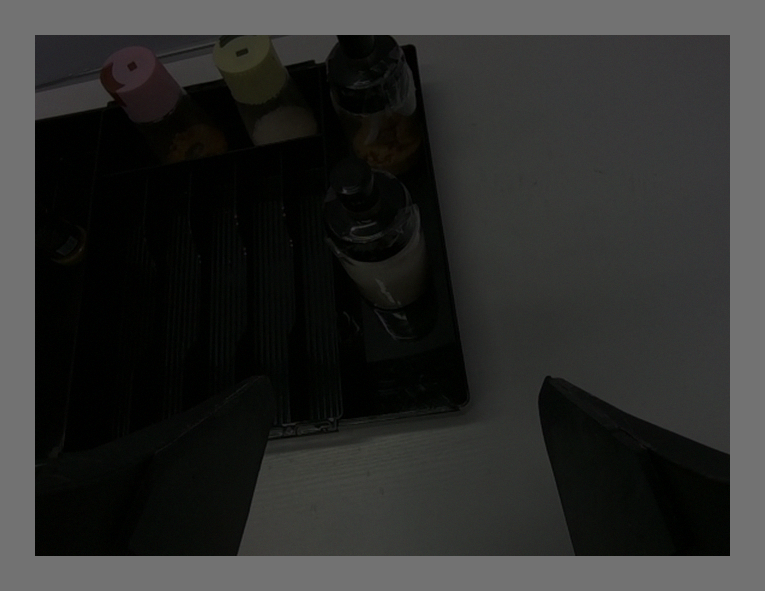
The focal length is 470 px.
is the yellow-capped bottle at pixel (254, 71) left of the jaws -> Yes
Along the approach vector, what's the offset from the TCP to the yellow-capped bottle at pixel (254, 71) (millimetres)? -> 289
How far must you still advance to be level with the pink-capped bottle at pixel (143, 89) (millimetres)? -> 289
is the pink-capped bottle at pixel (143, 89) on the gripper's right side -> No
